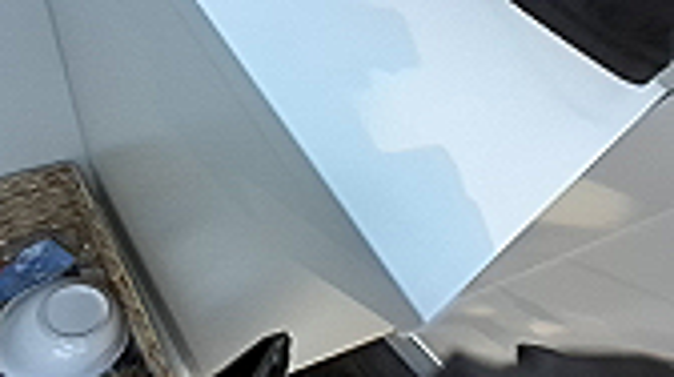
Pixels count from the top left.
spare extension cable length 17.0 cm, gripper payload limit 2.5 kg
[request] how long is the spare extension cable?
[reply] 17.0 cm
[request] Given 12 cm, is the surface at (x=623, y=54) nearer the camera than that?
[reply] no
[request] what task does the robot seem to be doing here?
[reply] unclear, maybe handling kitchen items
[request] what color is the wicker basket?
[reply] The wicker basket is brown.
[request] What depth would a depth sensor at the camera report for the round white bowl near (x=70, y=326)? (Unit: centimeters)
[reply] 56.7 cm
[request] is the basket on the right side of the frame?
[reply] no, it's on the left
